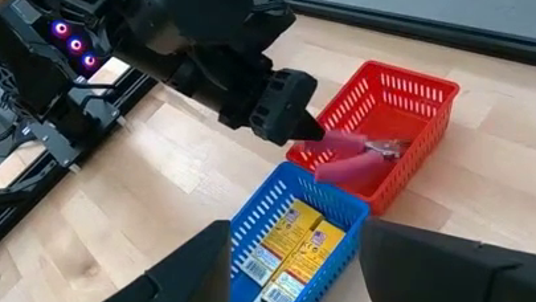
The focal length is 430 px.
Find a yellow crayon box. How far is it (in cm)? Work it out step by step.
Position in the image: (302, 219)
Endpoints: (250, 276), (311, 207)
Apparent size = sqrt((311 - 250)^2 + (276 - 207)^2) = 92 px
Actual size: about 9.5 cm
Distance from the camera = focal length * actual size / apparent size = 430 * 9.5 / 92 = 44.4 cm
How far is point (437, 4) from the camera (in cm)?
190.6
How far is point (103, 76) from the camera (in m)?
0.837
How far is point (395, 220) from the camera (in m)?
0.426
